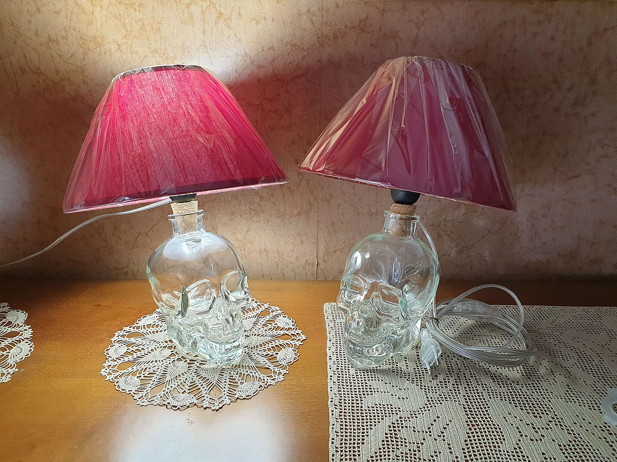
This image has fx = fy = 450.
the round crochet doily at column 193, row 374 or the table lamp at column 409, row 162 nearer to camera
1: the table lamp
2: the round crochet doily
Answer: 1
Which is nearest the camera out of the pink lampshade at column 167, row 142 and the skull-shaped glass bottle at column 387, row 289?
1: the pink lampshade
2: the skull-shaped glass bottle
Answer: 1
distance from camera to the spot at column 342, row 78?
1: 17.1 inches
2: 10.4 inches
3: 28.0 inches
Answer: 3
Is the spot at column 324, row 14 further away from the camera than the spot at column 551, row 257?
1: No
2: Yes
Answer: 1
